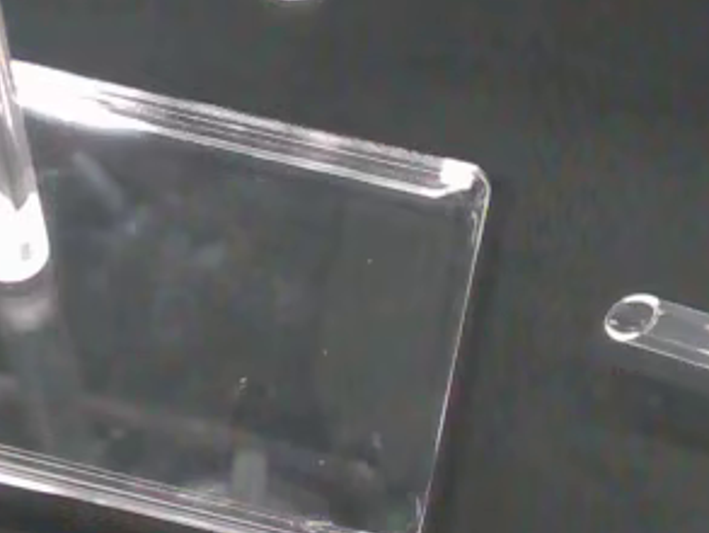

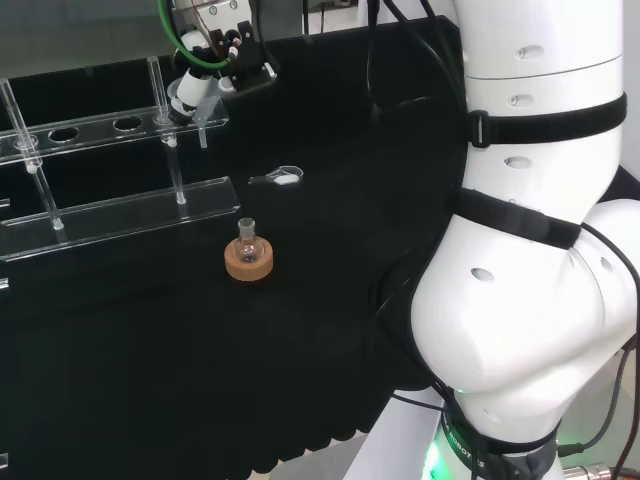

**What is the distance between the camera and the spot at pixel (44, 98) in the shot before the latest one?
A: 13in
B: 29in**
A

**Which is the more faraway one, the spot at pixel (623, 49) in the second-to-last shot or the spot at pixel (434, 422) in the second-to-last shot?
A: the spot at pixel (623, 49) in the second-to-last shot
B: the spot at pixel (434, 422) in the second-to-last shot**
A

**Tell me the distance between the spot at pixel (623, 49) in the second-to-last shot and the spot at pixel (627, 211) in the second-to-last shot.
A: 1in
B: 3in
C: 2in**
C

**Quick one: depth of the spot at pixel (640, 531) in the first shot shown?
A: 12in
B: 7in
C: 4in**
A

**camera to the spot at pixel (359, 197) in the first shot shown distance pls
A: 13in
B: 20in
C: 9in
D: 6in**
A

